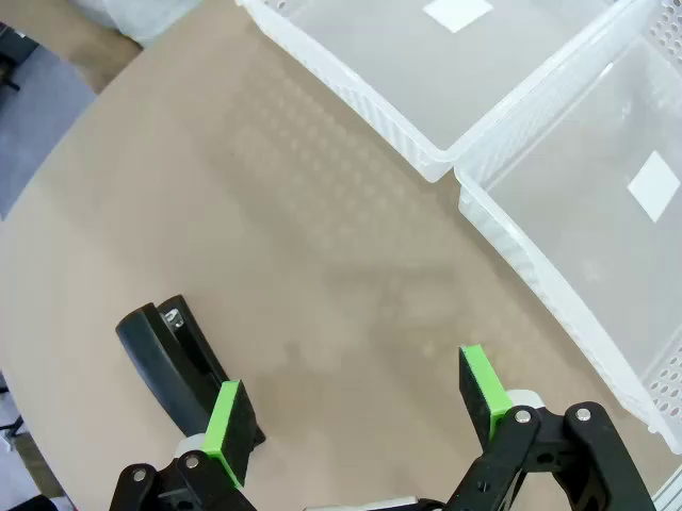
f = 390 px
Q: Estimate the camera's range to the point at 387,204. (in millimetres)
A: 250 millimetres
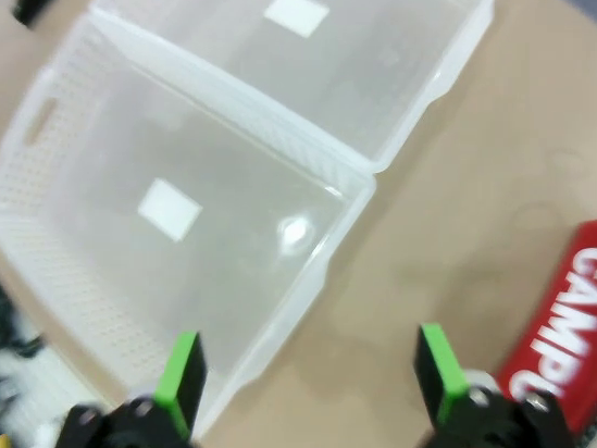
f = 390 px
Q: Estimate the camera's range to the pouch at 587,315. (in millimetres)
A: 220 millimetres
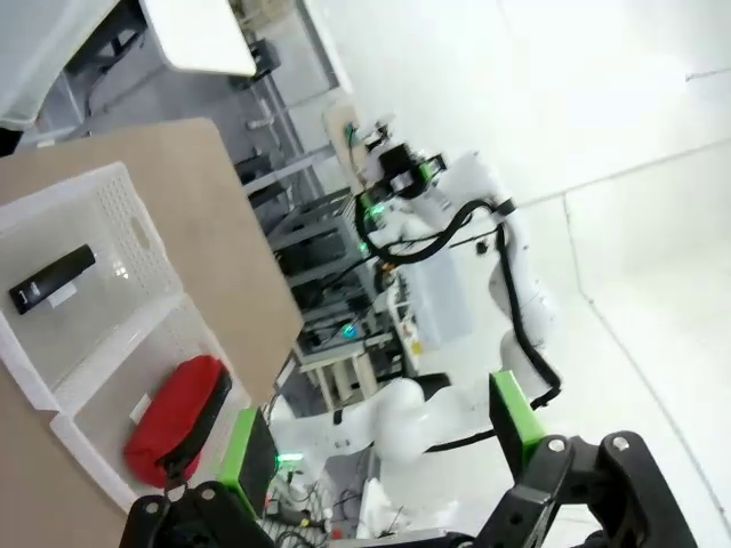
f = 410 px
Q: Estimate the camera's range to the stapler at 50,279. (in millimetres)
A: 376 millimetres
